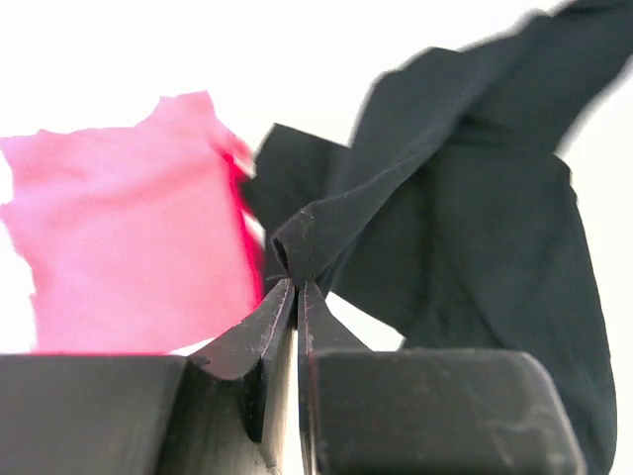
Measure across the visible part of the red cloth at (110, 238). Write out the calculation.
True size ≈ 21.3 cm
Edge pixels: (27, 259), (243, 205)
Size in pixels = √((243 − 27)² + (259 − 205)²) = 223 px
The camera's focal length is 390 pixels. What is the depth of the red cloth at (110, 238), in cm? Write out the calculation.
Distance = focal length × true size / size in pixels = 390 × 21.3 / 223 = 37.3 cm
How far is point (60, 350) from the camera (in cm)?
35.6
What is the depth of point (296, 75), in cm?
40.3
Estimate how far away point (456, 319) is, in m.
0.355
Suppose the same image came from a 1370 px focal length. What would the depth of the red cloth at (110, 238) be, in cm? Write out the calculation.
Distance = focal length × true size / size in pixels = 1370 × 21.3 / 223 = 130.9 cm
